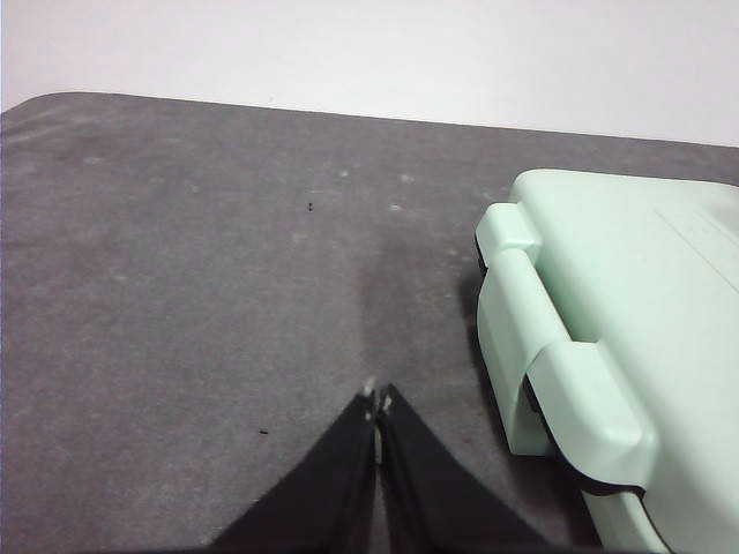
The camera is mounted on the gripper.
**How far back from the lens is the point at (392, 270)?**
~38.1 centimeters

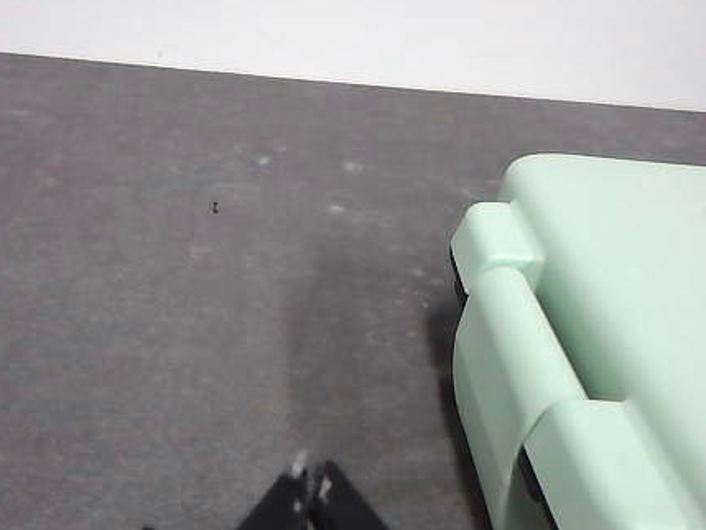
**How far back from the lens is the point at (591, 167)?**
~33.8 centimeters

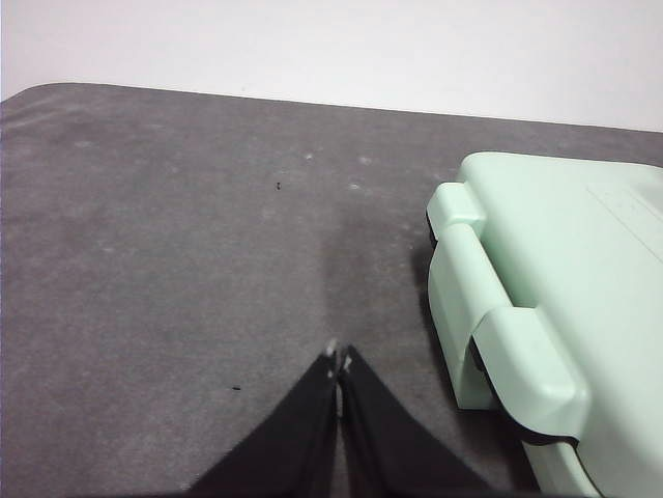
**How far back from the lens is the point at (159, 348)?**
~26.7 centimeters

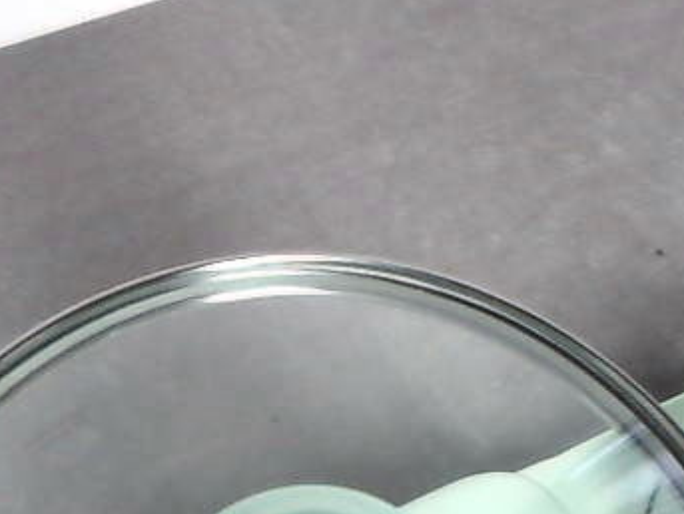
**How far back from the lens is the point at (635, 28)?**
~57.7 centimeters

